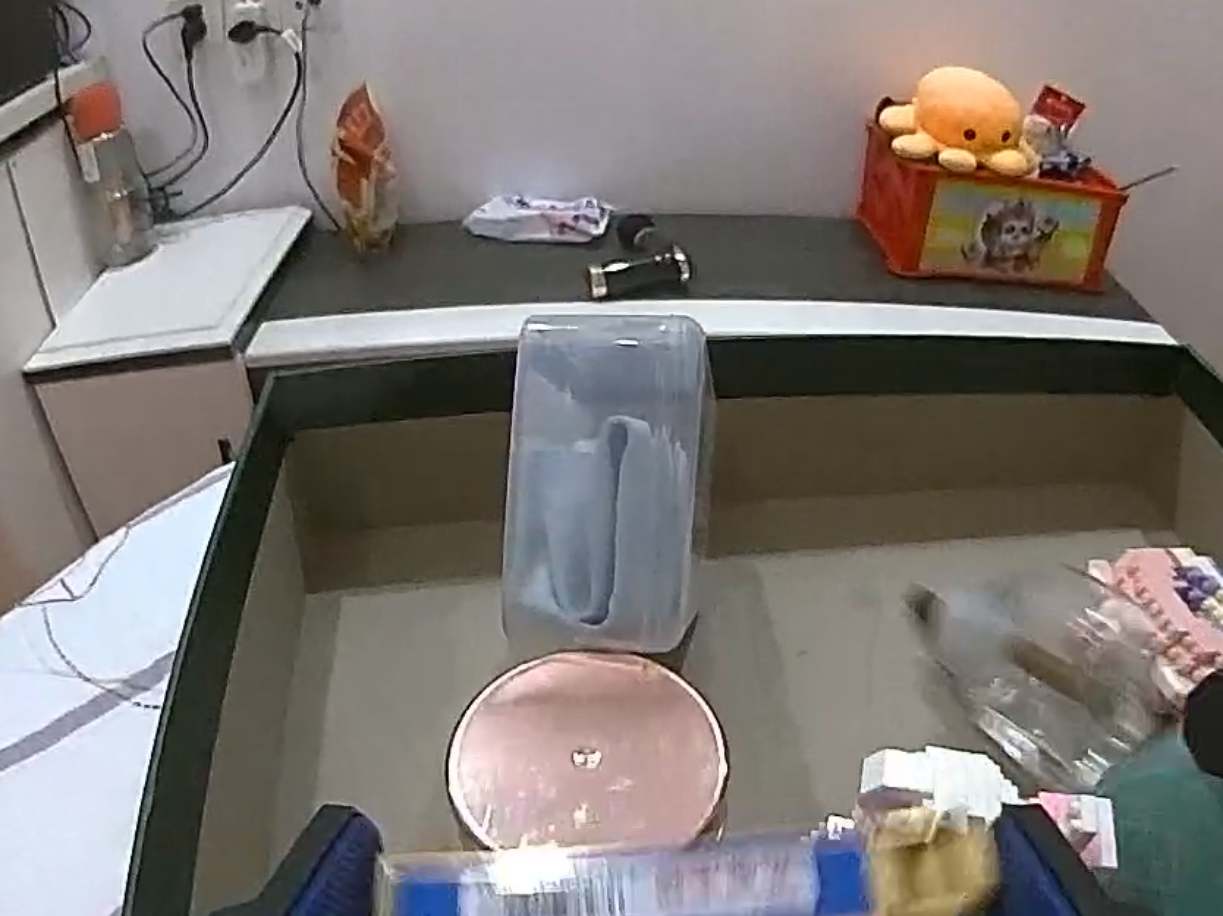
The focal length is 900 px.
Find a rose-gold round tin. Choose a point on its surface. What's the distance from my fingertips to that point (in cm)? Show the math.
Where the fingertips would meet: pixel (671, 808), depth ≈ 13.1 cm
Rose-gold round tin: pixel (577, 749), depth ≈ 14.1 cm
Forward = object depth - fingertip depth = 14.1 - 13.1 = 1.0 cm
Right of the fingertips ≈ -1.5 cm
Down from the fingertips ≈ -0.7 cm
Distance = √(forward² + right² + down²) = √(1.0² + (-1.5)² + (-0.7)²) = 1.9 cm
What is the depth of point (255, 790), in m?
0.17
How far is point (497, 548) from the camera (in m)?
0.25
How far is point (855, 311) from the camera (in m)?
1.03
